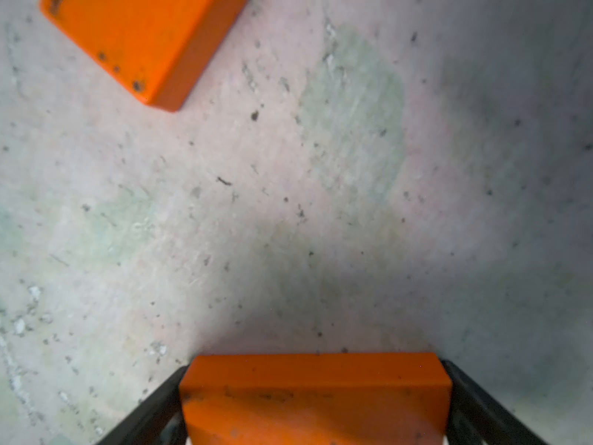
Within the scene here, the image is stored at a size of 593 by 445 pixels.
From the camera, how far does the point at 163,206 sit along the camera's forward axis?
8.2cm

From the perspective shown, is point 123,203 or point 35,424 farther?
point 35,424

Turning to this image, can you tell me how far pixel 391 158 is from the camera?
74 millimetres

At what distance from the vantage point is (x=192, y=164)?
0.257 feet

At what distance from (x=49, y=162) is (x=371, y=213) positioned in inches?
3.97

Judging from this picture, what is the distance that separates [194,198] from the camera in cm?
8.1

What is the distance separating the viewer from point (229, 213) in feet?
0.265

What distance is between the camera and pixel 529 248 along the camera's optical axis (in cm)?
7.6

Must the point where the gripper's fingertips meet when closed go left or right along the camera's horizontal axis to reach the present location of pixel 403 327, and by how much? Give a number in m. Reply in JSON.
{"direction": "right", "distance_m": 0.032}

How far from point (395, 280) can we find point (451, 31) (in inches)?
2.65

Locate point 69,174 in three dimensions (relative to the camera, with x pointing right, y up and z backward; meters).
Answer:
(-0.070, 0.014, -0.082)

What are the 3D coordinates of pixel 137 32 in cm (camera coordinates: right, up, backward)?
(-3.5, 3.9, -5.9)

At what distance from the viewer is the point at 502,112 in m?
0.069

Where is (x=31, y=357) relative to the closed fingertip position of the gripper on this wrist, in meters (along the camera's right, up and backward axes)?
(-0.107, 0.005, -0.006)

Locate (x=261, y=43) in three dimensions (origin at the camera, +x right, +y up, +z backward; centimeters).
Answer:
(-0.9, 4.4, -6.9)

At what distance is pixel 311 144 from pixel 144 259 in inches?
2.59

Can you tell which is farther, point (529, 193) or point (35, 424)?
point (35, 424)

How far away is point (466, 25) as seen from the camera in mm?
65

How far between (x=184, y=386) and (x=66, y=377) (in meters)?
0.059

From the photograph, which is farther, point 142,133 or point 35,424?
point 35,424

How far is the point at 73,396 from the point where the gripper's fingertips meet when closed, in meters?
0.095

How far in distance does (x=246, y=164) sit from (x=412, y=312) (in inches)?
2.82

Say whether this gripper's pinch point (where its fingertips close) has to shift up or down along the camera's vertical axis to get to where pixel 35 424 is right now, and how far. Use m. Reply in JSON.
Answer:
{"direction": "down", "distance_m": 0.025}

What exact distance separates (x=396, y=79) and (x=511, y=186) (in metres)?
0.046

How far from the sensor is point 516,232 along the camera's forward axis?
0.075 m
